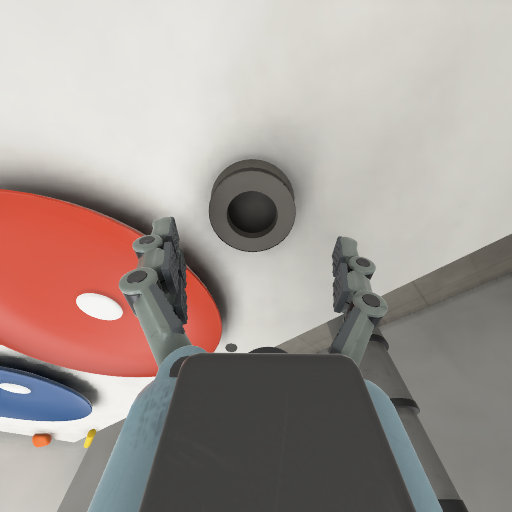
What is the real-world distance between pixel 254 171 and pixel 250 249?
6.7 cm

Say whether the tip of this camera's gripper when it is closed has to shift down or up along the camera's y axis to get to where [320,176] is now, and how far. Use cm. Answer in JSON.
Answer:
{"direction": "up", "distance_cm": 6.0}

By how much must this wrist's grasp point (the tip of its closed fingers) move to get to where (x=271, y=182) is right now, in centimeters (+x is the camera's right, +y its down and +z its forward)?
(1.0, -4.6, -0.2)

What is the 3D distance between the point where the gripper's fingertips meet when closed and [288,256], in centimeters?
8.1

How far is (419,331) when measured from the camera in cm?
133.3

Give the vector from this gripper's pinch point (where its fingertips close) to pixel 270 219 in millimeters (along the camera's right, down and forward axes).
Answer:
(12, -27, 41)

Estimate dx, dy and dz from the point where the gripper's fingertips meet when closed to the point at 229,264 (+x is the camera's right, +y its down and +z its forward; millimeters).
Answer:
(-32, 17, 80)

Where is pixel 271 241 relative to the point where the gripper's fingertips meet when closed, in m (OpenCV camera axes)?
(0.012, -0.005, 0.028)

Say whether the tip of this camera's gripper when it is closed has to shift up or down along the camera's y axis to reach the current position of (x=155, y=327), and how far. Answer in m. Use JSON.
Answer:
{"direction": "down", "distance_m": 0.032}

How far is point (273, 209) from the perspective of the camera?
180mm

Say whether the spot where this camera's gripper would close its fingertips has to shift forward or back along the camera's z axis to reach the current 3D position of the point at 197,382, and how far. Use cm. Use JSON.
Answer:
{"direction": "back", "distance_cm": 11.5}

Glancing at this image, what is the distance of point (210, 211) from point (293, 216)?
6.7 centimetres

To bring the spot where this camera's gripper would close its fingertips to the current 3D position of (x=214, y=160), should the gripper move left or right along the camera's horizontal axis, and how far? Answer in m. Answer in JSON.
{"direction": "left", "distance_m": 0.035}

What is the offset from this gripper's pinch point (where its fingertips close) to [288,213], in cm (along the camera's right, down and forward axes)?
(2.4, -2.7, 1.2)

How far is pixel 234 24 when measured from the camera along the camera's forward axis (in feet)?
0.381

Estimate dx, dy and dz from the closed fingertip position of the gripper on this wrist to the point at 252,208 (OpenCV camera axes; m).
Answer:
(-0.005, -0.036, 0.034)

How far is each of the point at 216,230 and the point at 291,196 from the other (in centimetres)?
6.7

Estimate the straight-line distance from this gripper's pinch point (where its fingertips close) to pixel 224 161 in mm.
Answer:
76

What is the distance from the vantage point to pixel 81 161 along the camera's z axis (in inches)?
6.33

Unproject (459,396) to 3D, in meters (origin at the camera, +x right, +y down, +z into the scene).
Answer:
(1.085, 0.749, 1.050)
